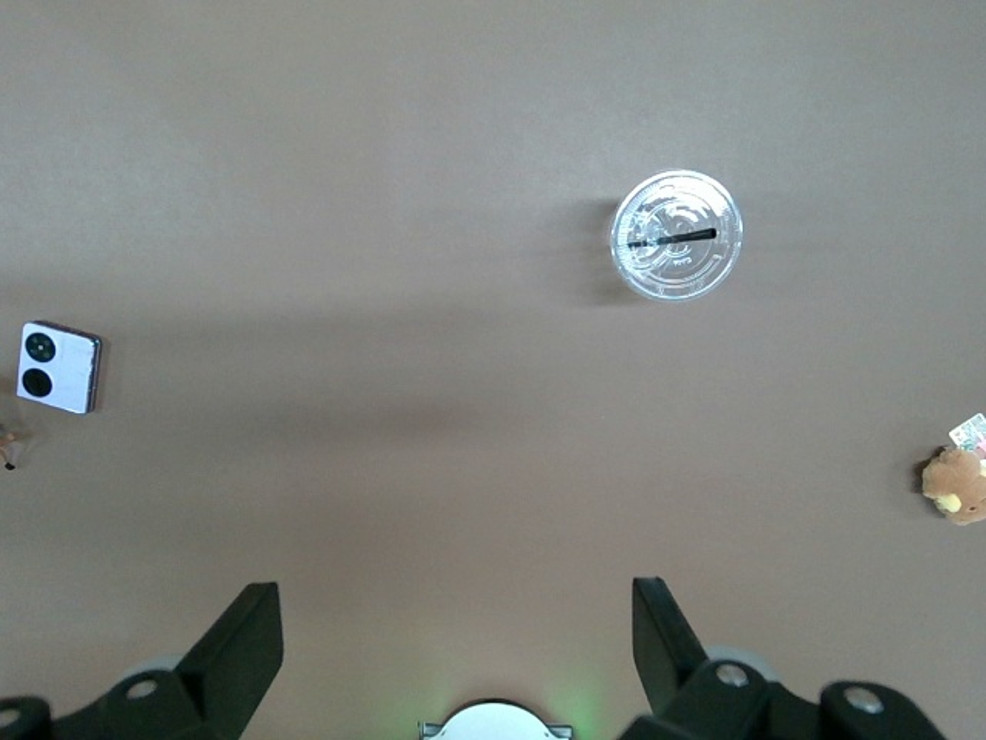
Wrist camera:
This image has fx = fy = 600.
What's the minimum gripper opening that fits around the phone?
Close to 0.081 metres.
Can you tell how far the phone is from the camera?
It's roughly 0.622 metres from the lens.
